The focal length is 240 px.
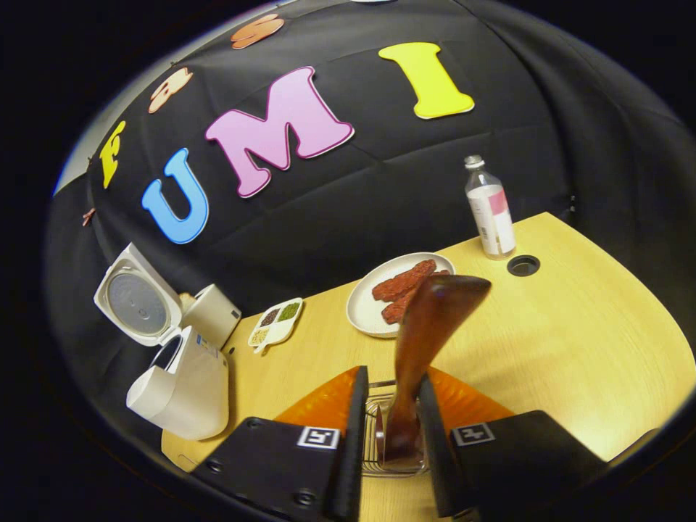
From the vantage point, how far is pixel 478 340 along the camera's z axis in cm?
22.6

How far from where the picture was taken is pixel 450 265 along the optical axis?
341mm

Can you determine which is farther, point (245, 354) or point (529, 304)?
point (245, 354)

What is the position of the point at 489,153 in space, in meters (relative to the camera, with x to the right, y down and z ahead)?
(0.327, -0.306, 0.432)

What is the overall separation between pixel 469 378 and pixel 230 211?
0.69m

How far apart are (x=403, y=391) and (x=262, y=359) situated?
0.43m

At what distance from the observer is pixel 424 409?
7.9 centimetres

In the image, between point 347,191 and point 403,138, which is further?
point 347,191

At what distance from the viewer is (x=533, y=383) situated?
0.14m

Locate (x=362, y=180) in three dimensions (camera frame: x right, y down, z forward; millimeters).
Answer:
(29, -216, 518)

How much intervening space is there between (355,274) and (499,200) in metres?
0.45

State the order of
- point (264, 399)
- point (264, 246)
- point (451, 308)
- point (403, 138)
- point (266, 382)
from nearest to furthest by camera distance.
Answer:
point (451, 308) → point (264, 399) → point (266, 382) → point (403, 138) → point (264, 246)

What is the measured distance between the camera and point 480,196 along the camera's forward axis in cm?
27.2

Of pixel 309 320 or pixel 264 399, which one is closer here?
pixel 264 399

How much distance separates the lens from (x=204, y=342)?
1.352 ft

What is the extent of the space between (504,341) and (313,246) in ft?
1.71

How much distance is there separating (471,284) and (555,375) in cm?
19.8

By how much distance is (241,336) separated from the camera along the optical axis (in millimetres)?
593

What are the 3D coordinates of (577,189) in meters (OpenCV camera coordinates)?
(0.651, -0.254, 0.391)

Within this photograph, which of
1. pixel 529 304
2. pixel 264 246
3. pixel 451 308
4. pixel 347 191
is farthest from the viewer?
pixel 264 246

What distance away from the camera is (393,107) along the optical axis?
41.8cm

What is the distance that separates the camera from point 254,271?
0.69m

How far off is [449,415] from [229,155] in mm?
705
